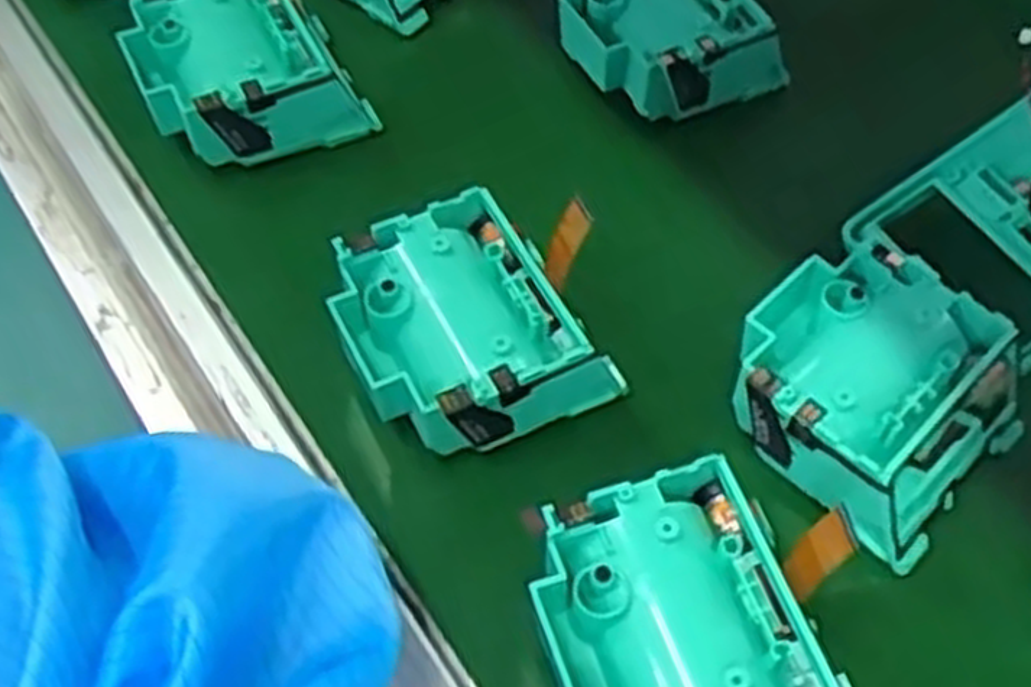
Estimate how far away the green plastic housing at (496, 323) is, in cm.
36.3
